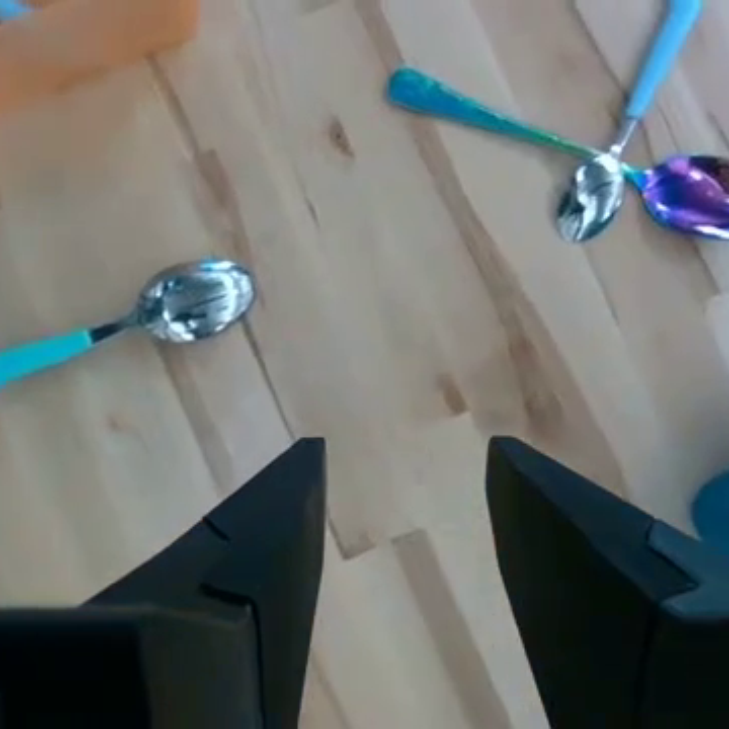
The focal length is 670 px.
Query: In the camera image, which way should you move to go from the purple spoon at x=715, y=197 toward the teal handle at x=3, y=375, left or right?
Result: left
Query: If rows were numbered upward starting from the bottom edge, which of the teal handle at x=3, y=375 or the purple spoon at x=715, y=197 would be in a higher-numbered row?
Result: the purple spoon
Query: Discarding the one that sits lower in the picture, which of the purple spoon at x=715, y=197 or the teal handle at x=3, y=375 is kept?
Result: the purple spoon
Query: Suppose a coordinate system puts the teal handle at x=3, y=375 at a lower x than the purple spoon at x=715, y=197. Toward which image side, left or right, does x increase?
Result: right
